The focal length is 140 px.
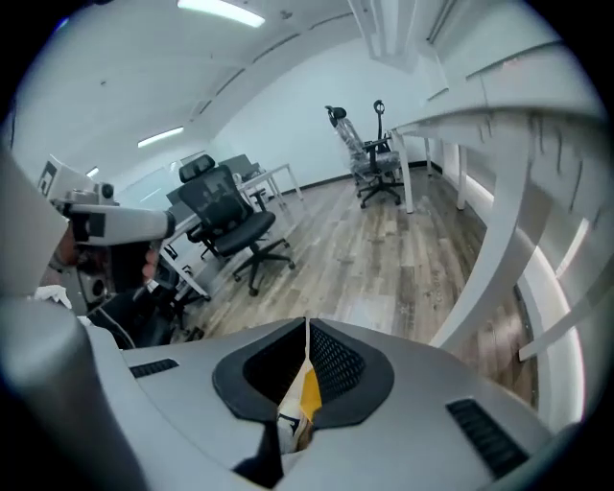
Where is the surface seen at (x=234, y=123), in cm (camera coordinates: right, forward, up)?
(-183.4, 277.3, 315.9)

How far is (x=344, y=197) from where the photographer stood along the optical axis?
2.040m

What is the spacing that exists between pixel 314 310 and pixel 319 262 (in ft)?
1.350

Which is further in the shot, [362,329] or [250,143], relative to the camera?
[250,143]

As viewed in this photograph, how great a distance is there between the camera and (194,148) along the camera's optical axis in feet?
10.033

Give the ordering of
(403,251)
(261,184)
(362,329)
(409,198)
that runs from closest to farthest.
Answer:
(362,329)
(403,251)
(409,198)
(261,184)

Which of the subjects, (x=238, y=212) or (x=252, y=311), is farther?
(x=238, y=212)

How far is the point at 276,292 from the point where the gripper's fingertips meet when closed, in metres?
1.010

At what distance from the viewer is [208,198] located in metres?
1.106

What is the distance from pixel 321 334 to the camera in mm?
90

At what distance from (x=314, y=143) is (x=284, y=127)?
0.752 metres

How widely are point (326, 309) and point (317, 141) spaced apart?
301.0 centimetres

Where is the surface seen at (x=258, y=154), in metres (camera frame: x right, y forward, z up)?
(-1.211, 3.161, 2.324)

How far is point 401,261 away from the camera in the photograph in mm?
822

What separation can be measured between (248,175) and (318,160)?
148.9 cm

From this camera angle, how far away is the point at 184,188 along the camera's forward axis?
39.13 inches

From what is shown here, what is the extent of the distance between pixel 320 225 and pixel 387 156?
3.280ft

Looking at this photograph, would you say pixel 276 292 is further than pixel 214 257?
No

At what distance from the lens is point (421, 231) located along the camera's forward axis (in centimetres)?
93.1

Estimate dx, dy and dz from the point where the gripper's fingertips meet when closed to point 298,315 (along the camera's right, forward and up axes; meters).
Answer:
(-0.043, 0.717, -0.349)

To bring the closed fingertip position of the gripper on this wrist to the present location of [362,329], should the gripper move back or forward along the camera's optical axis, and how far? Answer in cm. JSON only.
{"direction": "back", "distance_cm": 1.9}

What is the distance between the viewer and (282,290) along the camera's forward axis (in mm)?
1046

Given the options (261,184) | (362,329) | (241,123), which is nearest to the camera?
(362,329)

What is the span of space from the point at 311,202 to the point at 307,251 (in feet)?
4.502

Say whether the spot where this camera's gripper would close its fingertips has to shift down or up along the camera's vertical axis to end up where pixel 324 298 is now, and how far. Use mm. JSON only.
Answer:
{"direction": "down", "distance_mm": 254}

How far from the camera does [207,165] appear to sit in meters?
1.083

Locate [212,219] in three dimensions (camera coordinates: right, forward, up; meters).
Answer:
(-0.837, 1.142, 0.256)
